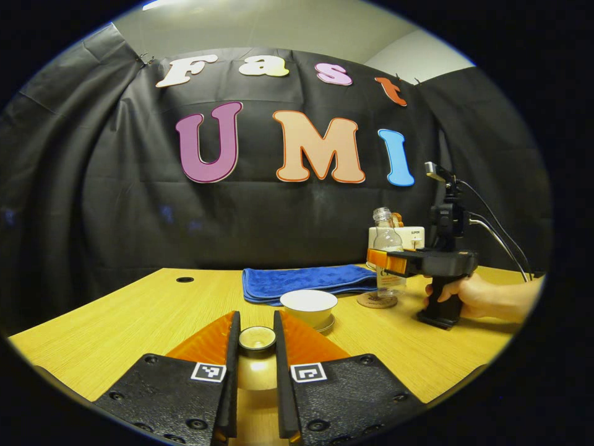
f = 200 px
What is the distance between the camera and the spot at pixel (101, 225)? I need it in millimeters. 417
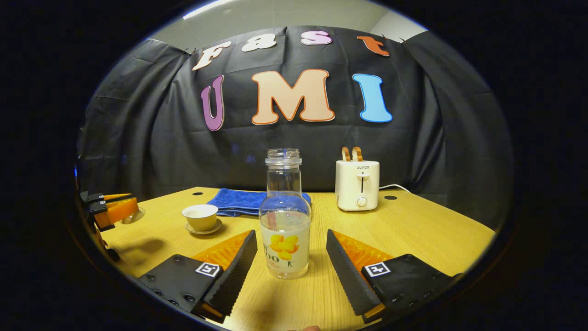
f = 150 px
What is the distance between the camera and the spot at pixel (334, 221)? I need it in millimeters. 354
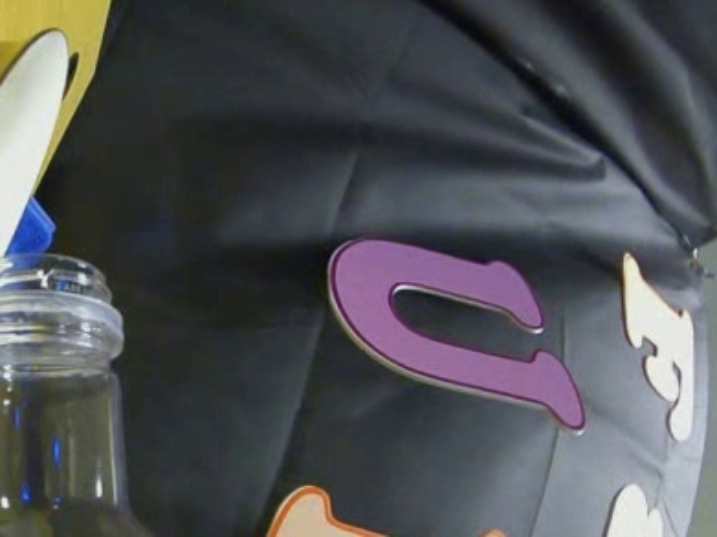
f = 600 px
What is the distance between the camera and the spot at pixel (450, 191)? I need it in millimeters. 771
